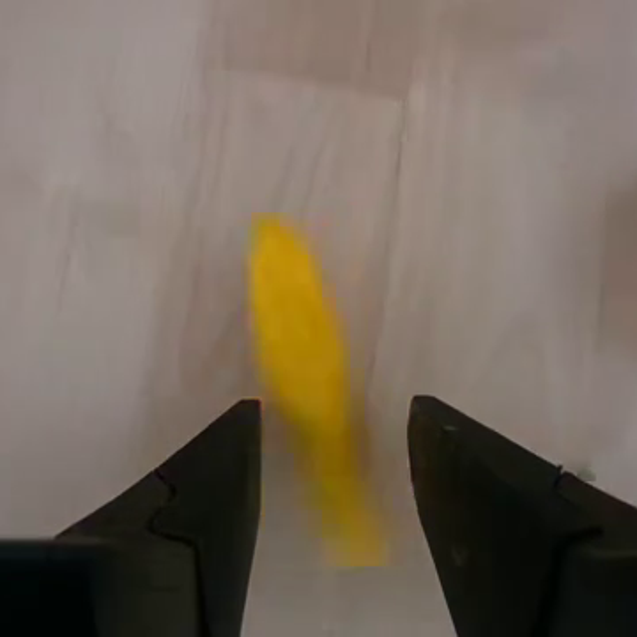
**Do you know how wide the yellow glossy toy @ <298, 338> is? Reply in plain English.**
For the yellow glossy toy @ <298, 338>, the width is 1.7 centimeters.

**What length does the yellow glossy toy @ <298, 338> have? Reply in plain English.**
In real life, the yellow glossy toy @ <298, 338> is about 7.3 centimeters long.

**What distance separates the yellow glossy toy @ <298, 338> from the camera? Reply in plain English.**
The yellow glossy toy @ <298, 338> is at a depth of 11.8 centimeters.

